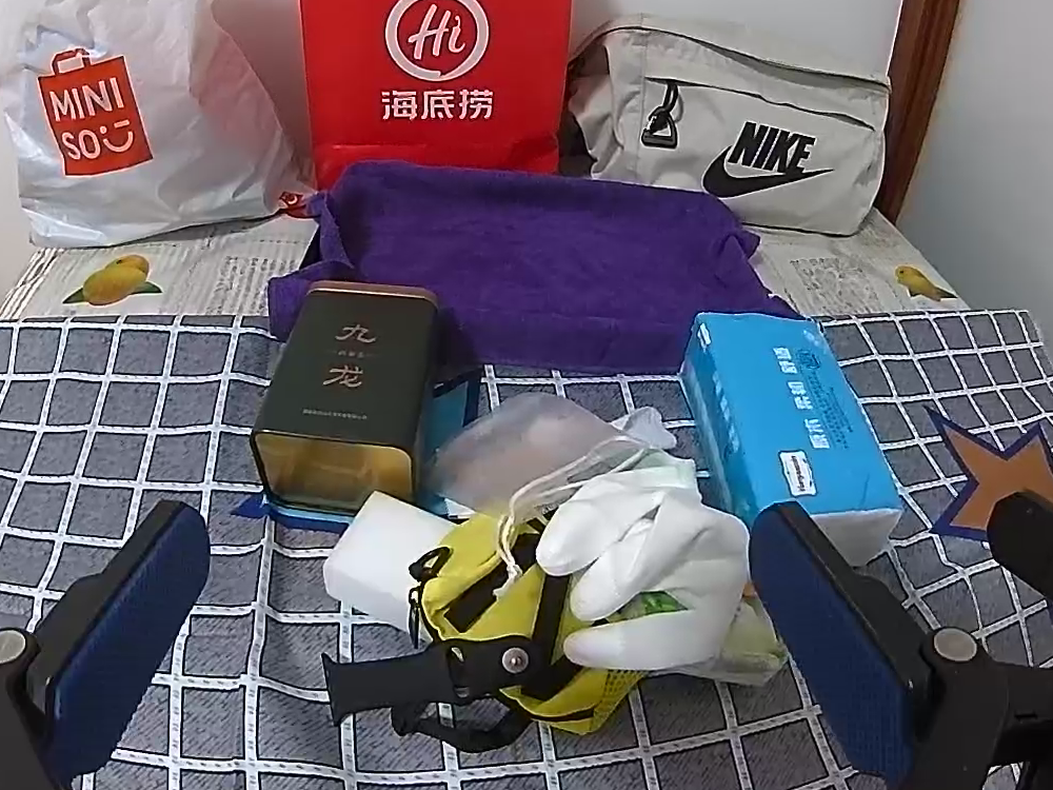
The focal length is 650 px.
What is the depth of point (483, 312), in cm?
40.3
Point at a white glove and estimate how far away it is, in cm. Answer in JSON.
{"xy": [640, 529], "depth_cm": 22.7}
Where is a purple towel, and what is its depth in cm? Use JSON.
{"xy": [553, 272], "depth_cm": 50.2}
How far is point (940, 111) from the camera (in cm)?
65.7
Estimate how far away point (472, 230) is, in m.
0.546
